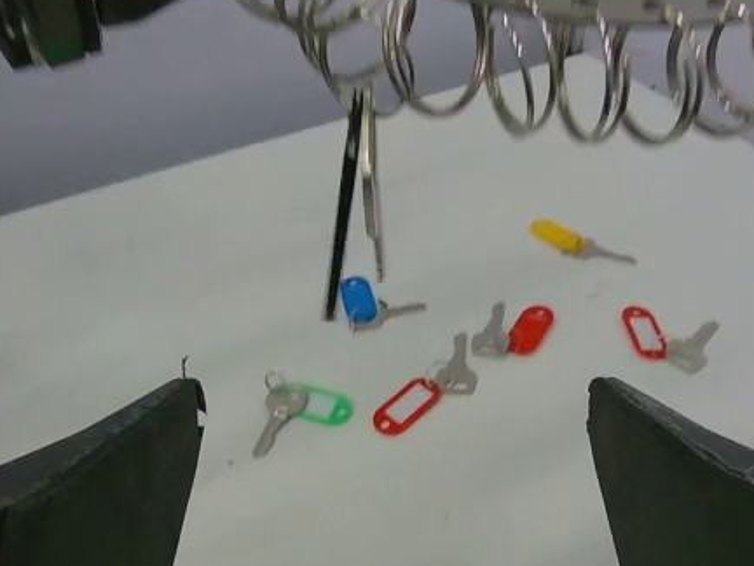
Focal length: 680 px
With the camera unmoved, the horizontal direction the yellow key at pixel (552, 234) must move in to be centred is left.
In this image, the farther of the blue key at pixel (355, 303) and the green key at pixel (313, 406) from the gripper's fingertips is the blue key.
